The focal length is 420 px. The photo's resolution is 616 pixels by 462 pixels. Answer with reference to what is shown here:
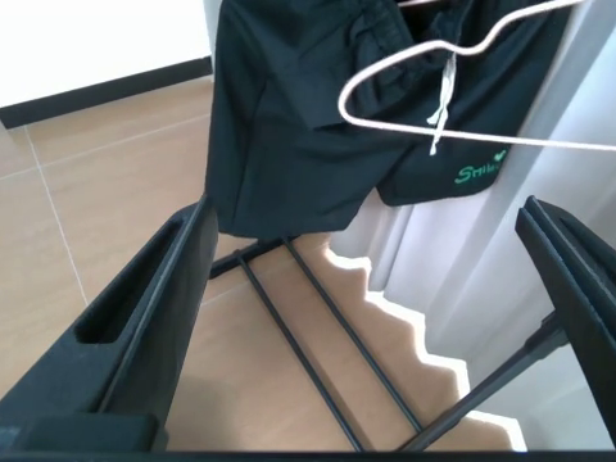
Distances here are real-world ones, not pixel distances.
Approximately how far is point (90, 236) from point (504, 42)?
1.372m

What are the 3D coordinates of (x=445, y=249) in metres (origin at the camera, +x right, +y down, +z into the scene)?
(0.334, 0.045, 0.977)

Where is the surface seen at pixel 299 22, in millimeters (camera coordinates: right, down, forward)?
(-9, -231, 459)

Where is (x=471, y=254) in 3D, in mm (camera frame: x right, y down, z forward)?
(357, 52, 876)

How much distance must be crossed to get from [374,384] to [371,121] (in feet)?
2.863

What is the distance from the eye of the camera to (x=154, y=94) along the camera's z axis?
6.309 feet

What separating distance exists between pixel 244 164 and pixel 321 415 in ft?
2.504

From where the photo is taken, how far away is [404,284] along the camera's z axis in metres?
1.185

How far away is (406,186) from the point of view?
0.646m

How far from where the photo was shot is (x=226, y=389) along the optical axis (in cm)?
115.3

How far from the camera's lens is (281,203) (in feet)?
2.427

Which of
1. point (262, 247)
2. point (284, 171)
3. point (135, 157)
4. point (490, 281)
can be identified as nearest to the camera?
point (284, 171)

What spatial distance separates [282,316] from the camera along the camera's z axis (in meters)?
1.289

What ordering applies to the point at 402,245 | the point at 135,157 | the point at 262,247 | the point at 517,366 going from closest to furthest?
the point at 517,366 → the point at 402,245 → the point at 262,247 → the point at 135,157

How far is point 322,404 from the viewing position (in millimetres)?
1142

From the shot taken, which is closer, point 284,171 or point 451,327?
point 284,171

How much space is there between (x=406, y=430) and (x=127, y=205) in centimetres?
118.0

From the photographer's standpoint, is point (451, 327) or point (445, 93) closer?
point (445, 93)

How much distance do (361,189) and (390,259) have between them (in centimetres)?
49.1

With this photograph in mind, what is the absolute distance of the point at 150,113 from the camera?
6.039ft

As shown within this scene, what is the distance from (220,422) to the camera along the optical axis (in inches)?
43.42

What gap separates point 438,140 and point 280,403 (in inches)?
34.17

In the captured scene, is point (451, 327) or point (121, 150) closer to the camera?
point (451, 327)
